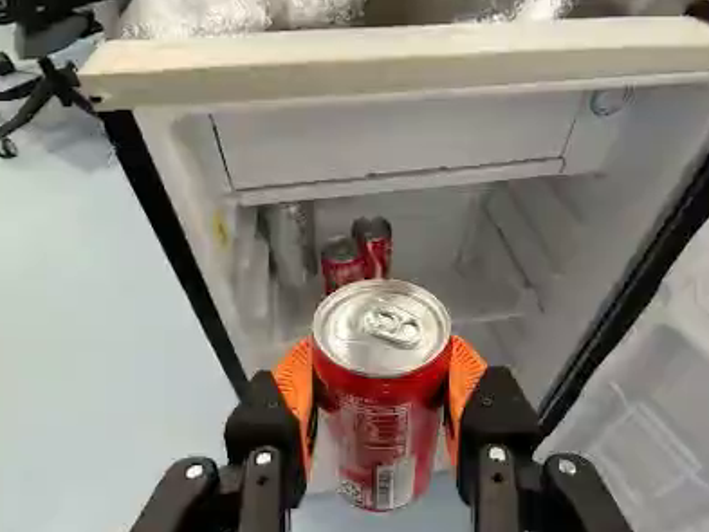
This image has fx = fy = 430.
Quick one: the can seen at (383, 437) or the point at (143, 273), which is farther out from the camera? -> point at (143, 273)
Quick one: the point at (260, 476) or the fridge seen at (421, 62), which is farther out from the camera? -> fridge seen at (421, 62)
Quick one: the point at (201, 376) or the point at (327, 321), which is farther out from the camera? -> point at (201, 376)
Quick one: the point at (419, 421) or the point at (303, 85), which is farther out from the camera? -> point at (303, 85)
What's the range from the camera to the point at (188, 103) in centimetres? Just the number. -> 26.3
